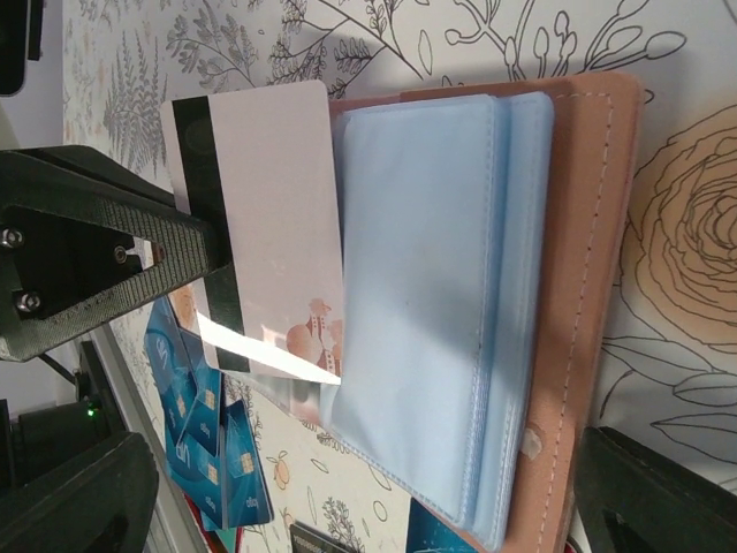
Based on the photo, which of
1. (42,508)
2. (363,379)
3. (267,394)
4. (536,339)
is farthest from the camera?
(267,394)

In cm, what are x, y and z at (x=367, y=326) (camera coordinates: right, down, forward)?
(0.0, 1.3, 13.0)

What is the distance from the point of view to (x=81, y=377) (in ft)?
1.55

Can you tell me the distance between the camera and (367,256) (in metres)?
0.13

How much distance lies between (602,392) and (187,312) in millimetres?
229

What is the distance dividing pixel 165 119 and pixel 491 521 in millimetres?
137

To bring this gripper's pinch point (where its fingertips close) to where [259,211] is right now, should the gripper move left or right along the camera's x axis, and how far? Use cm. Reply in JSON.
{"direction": "left", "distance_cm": 3.2}

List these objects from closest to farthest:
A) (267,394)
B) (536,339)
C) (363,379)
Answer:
(536,339) → (363,379) → (267,394)

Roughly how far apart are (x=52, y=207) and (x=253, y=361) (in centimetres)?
7.6

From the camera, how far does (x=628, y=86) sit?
0.08 metres

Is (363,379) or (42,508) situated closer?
(42,508)

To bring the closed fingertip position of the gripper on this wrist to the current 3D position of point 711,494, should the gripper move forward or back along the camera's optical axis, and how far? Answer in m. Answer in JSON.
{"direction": "back", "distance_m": 0.030}

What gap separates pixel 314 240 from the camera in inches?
5.45

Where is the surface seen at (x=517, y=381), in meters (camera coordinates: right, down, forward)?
(0.029, 0.021, 0.097)

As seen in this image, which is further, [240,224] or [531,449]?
[240,224]

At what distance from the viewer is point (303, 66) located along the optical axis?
0.17m

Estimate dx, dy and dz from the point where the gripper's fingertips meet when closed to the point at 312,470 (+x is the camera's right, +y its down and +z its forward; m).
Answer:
(-0.021, 0.036, 0.085)

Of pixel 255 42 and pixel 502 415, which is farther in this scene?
pixel 255 42

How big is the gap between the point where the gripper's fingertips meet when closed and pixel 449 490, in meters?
0.03

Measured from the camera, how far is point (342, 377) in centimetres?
14.2

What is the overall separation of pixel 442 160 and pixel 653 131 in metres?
0.04

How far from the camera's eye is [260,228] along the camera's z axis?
14.3cm

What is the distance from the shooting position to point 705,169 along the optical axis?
7.9 cm

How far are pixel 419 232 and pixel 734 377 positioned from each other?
0.207 feet

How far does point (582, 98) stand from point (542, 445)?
0.07 metres

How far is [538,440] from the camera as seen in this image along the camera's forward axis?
0.10m

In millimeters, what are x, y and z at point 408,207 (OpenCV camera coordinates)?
(9, -16, 114)
